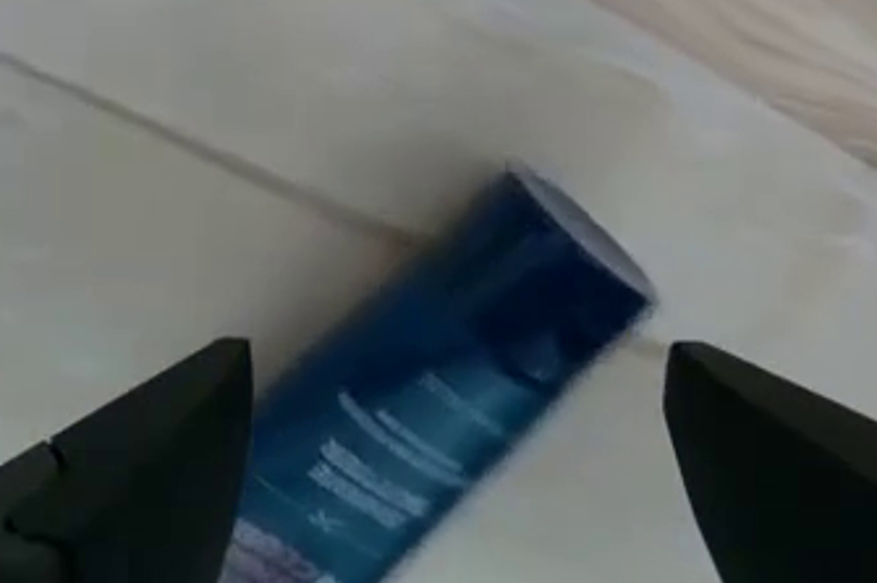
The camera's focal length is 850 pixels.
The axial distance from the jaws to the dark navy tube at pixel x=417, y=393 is 0.9 cm.
